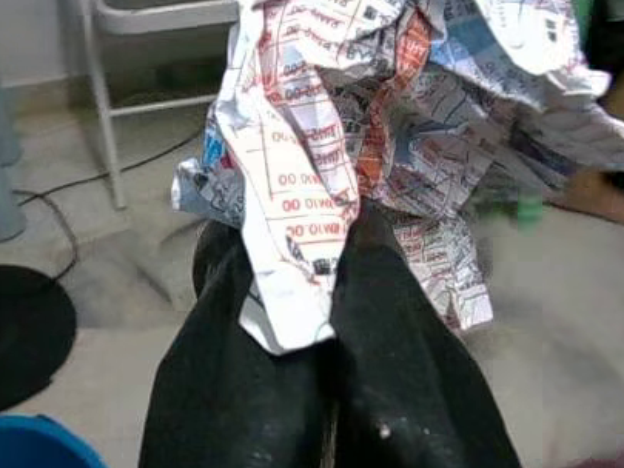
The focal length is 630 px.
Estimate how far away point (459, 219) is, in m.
0.119
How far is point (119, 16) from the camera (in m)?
1.040
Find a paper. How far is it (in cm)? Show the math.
Position in the image: (409, 73)
Edge pixels: (215, 217), (576, 27)
Size in pixels = sqrt((576 - 215)^2 + (217 - 27)^2) = 408 px
Physical size ≈ 5.7 cm
Distance = focal length * physical size / size in pixels = 630 * 5.7 / 408 = 8.8 cm
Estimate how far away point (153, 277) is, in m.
1.088
